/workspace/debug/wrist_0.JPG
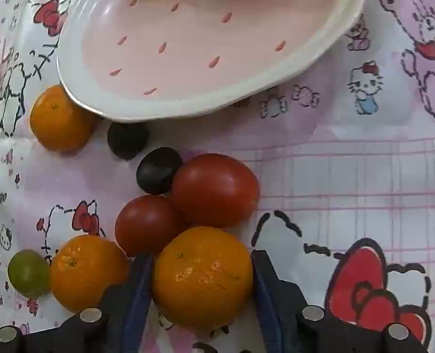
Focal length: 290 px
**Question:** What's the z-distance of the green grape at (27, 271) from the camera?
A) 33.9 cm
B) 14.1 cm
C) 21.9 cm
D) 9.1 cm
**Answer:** B) 14.1 cm

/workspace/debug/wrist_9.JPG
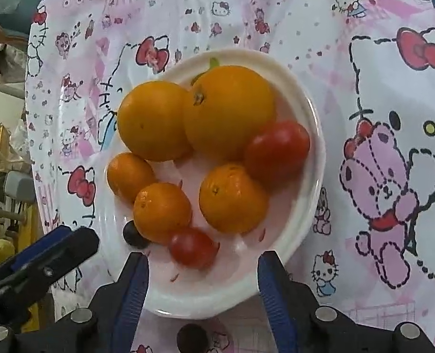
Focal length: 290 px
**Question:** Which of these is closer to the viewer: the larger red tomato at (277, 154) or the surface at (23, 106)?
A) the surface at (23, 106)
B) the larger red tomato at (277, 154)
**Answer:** B) the larger red tomato at (277, 154)

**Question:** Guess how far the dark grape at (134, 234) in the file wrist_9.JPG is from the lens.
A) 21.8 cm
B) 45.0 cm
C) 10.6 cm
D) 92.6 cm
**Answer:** A) 21.8 cm

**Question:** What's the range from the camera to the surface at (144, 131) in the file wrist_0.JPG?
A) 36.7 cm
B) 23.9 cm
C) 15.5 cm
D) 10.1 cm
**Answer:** C) 15.5 cm

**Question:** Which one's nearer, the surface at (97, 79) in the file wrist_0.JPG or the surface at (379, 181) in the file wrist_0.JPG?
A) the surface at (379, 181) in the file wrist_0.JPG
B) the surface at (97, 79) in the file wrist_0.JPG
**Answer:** A) the surface at (379, 181) in the file wrist_0.JPG

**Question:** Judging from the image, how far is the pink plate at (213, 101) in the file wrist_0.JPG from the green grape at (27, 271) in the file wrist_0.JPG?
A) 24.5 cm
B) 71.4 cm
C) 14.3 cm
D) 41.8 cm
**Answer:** C) 14.3 cm

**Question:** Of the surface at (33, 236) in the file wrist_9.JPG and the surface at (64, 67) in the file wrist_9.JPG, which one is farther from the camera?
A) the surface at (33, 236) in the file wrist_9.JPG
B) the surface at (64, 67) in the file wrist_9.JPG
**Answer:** A) the surface at (33, 236) in the file wrist_9.JPG

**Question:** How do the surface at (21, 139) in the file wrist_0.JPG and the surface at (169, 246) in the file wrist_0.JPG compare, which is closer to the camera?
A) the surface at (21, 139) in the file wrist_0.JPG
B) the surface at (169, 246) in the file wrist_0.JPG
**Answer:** B) the surface at (169, 246) in the file wrist_0.JPG

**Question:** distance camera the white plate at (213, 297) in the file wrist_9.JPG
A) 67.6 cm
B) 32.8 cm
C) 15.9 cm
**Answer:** C) 15.9 cm

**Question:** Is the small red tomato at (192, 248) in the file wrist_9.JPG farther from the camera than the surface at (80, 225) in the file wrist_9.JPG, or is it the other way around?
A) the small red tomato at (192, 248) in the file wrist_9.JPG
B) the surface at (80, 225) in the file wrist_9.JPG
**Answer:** B) the surface at (80, 225) in the file wrist_9.JPG

